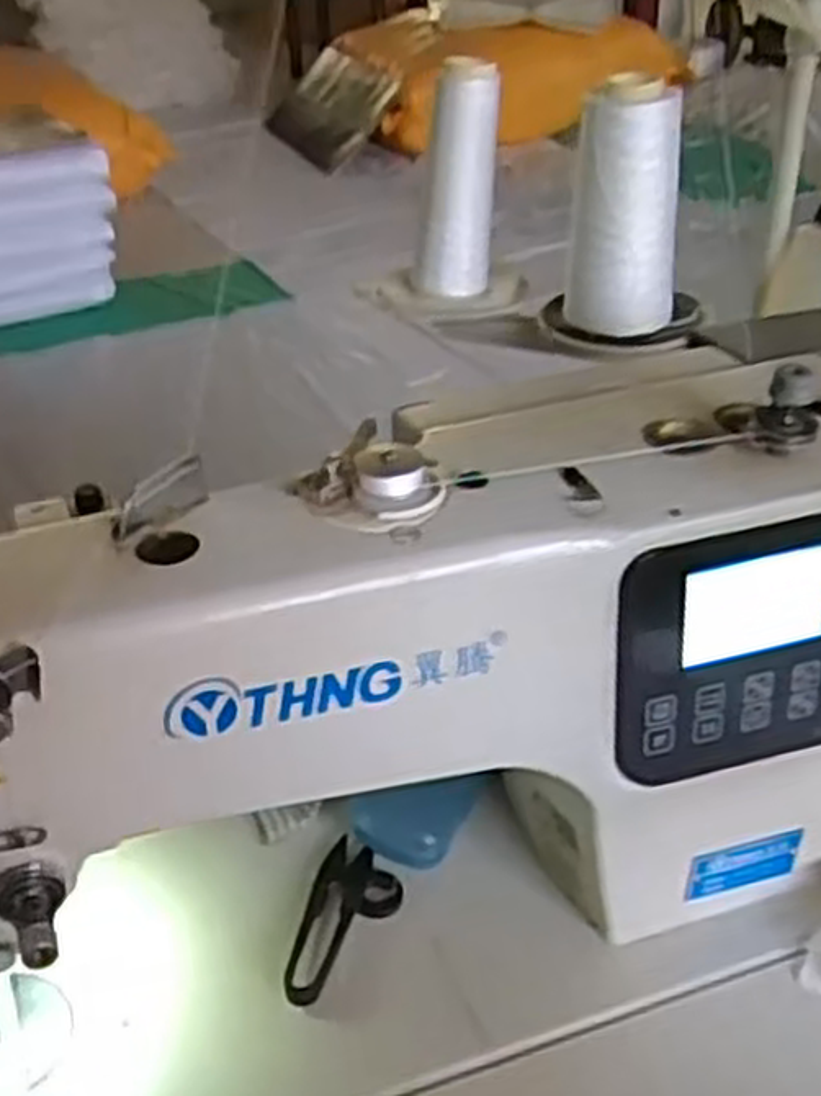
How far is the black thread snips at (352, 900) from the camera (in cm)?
54.9
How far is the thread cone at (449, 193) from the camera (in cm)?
89.6
